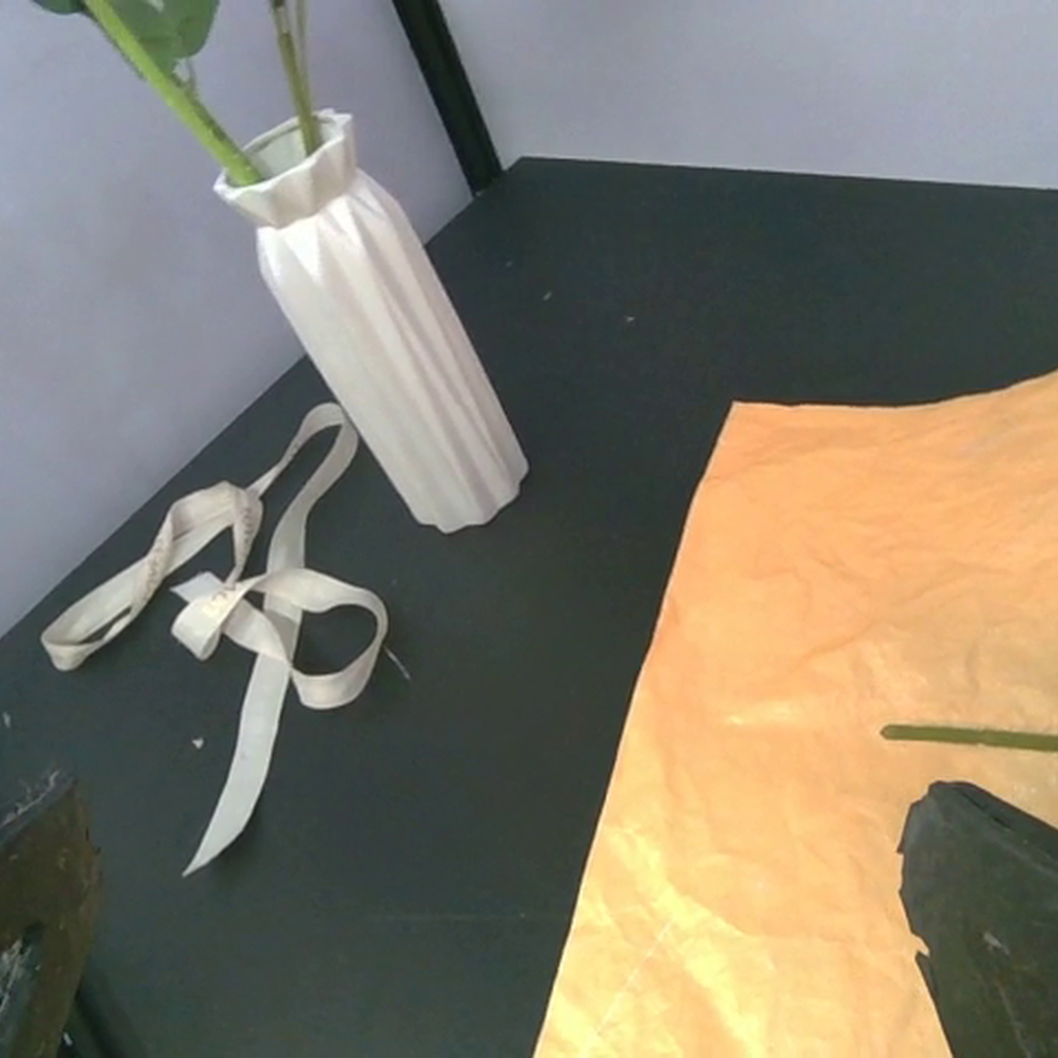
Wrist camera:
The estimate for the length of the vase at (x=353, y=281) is 9.6 inches.
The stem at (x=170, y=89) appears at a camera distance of 14.9 inches.
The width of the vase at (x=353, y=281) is 3.1 inches.
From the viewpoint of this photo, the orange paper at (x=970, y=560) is 14.9 inches away.
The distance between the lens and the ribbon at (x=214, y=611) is 21.1 inches.
